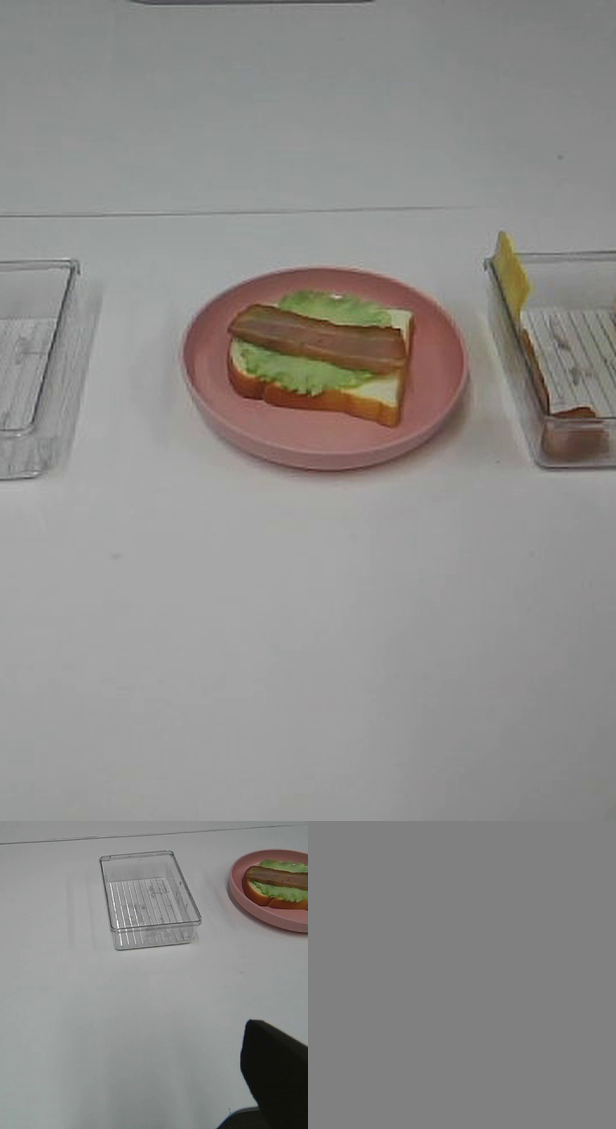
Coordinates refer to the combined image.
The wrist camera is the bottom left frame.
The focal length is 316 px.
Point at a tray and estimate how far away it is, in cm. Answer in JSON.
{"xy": [190, 908], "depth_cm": 49.4}
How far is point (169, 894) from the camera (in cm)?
57.1
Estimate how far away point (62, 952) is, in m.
0.480
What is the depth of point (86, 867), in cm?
62.6
